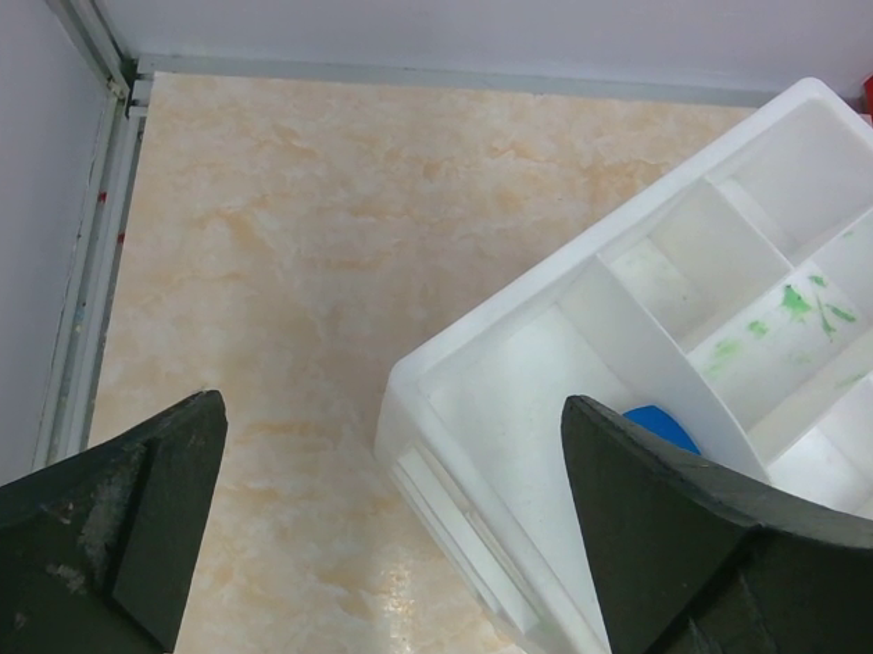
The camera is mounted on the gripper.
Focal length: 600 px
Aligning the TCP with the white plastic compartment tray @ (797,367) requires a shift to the right.
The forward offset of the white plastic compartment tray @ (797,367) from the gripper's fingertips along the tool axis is 8.9 centimetres.
